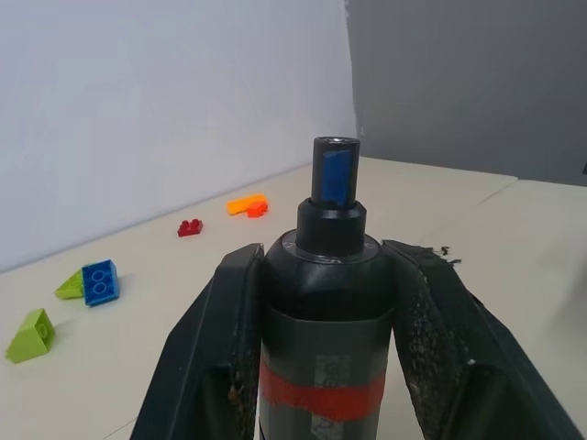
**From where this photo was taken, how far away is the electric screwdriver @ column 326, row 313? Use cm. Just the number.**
7.9

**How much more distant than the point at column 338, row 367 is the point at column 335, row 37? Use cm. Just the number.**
69.3

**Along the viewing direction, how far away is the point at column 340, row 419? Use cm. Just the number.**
8.6

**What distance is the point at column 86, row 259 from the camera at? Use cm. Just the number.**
51.1

